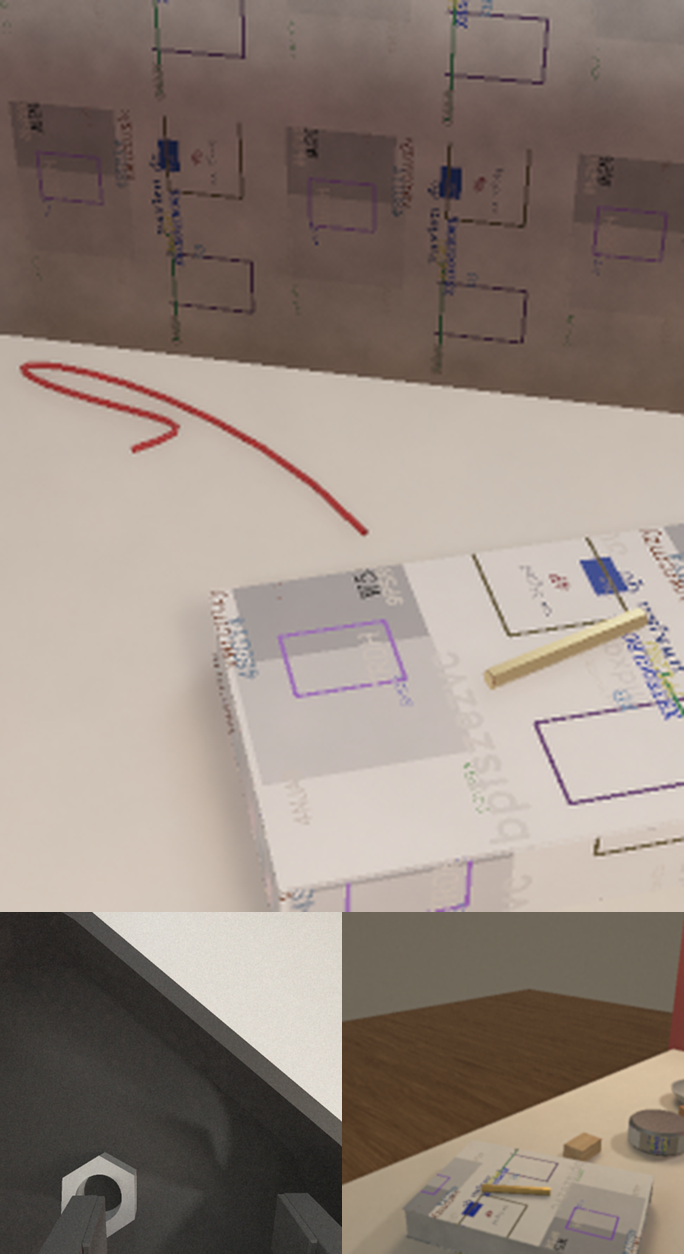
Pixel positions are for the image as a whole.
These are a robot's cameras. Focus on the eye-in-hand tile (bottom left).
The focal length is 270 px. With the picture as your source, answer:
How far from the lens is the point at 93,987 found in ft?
0.399

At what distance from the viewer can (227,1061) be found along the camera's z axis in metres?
0.090

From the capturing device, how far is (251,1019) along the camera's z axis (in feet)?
0.420

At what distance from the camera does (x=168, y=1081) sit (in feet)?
0.386

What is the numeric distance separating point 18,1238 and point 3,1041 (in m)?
0.081

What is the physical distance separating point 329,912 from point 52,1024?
150mm

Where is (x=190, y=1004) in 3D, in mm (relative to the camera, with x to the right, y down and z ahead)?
(6, -24, 83)

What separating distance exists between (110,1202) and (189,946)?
12.2cm

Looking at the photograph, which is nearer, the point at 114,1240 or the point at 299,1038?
the point at 114,1240

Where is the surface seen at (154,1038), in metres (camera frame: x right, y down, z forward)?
(-0.007, -0.020, 0.120)

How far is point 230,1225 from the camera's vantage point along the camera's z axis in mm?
110

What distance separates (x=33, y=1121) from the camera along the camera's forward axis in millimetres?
111

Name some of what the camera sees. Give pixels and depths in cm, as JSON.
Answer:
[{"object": "nut", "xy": [119, 1175], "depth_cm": 9.7}, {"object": "tray", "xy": [131, 1097], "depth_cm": 11.5}]

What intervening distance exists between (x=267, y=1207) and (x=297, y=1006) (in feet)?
0.303

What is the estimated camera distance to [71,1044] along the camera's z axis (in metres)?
0.117

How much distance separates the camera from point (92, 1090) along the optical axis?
115 mm
